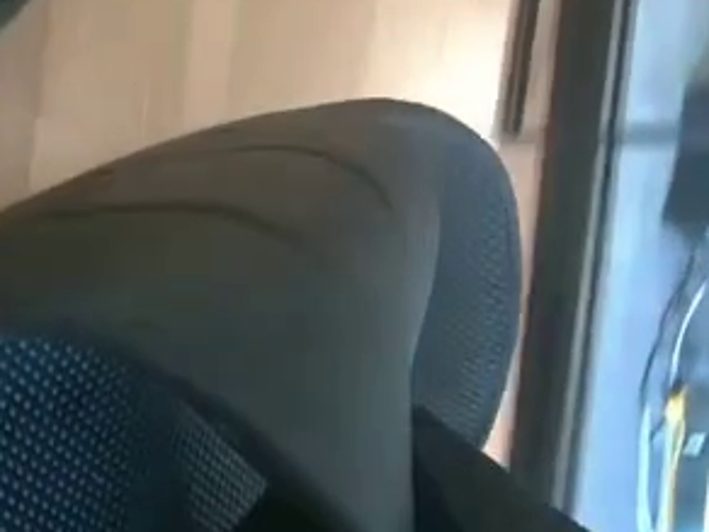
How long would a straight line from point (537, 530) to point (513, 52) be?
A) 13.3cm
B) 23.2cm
B
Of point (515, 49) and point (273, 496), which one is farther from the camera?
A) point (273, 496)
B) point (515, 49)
B
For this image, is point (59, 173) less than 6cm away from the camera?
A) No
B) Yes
A
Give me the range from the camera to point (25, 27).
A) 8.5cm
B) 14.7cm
B
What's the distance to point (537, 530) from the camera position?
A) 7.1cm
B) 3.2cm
A
